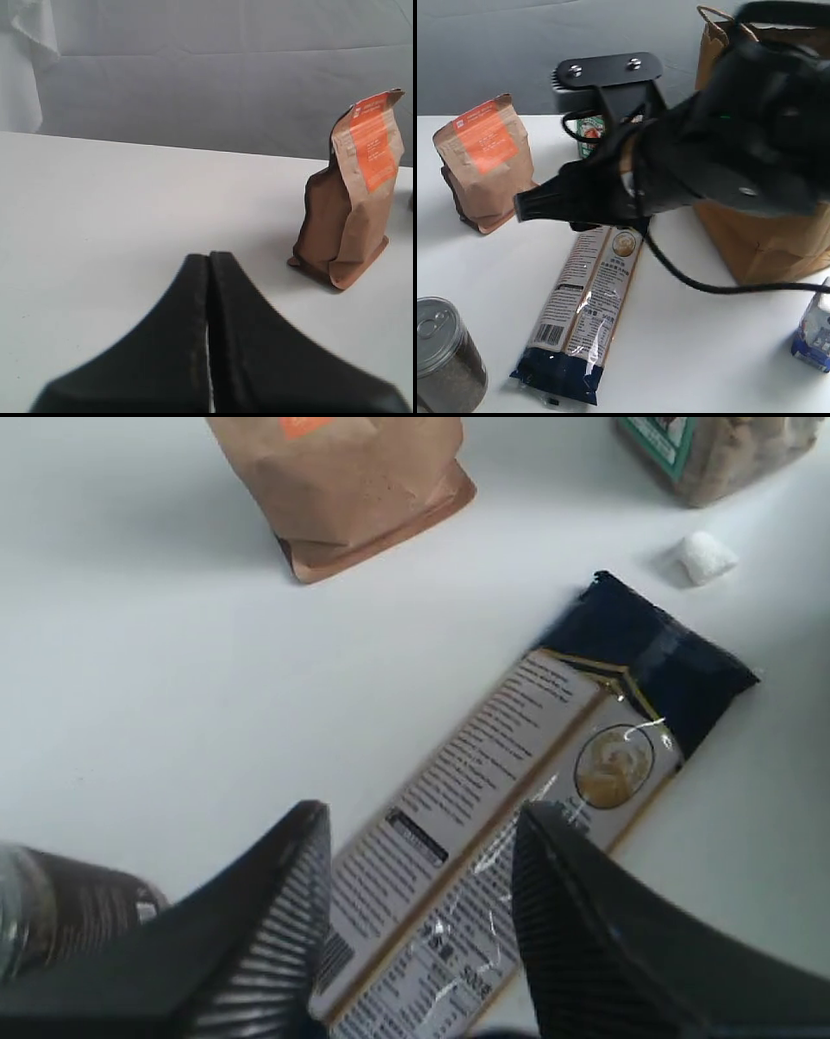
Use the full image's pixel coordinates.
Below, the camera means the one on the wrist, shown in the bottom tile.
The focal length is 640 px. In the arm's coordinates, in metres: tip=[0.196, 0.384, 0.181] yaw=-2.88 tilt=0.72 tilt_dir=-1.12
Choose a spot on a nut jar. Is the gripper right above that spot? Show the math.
Nut jar: pixel (710, 442)
Spot straight below the gripper: (469, 911)
Error right in the image ~ 0.130 m
Error up in the image ~ 0.234 m
Image right, in the arm's axes = (cos(yaw), sin(yaw)) = (cos(-2.88), sin(-2.88)) = (-0.966, -0.259)
Image up, in the arm's axes = (-sin(yaw), cos(yaw)) = (0.259, -0.966)
Move = error right * image right + error up * image up = 0.130 * (-0.966, -0.259) + 0.234 * (0.259, -0.966) = (-0.065, -0.260) m
New position = tip + move = (0.196, 0.384) + (-0.065, -0.260) = (0.131, 0.124) m
Length of the move = sqrt((-0.065)**2 + (-0.260)**2) = 0.268 m
Lined up (within 0.02 m)? 0.268 >= 0.02, so no
